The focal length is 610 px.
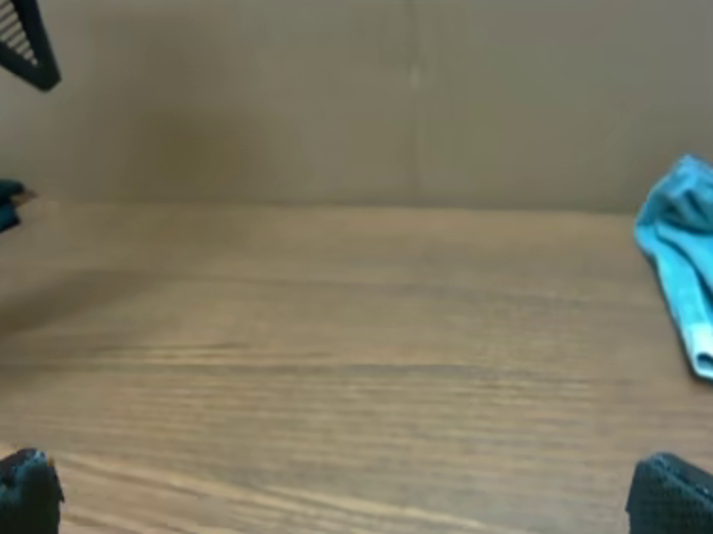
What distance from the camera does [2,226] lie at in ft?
2.191

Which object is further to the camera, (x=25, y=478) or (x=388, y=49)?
(x=388, y=49)

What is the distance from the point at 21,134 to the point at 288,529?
1.993ft

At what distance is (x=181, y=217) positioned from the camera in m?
0.664

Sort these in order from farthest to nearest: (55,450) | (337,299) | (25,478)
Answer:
(337,299), (55,450), (25,478)

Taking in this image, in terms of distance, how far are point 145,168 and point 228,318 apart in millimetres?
297

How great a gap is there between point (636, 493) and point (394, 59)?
0.525 meters

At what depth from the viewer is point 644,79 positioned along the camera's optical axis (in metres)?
0.536

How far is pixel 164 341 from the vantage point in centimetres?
45.8

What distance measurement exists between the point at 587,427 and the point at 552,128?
320 mm

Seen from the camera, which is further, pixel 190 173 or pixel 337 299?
pixel 190 173

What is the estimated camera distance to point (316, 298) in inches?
19.45

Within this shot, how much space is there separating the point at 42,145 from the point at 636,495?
0.758m

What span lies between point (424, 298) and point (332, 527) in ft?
0.713

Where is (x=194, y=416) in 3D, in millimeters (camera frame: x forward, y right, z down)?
(381, -102, 94)

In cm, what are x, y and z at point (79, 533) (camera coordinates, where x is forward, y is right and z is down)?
(30.9, -14.2, 13.7)

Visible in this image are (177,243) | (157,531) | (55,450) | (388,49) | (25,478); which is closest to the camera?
(25,478)

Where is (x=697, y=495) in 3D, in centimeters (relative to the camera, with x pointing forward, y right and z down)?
(7.9, 4.4, 2.9)

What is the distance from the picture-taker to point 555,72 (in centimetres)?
54.7

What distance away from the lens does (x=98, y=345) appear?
1.505ft

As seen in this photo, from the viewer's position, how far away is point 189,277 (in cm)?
54.3

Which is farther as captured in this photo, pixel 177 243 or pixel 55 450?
pixel 177 243

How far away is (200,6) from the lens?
22.64 inches
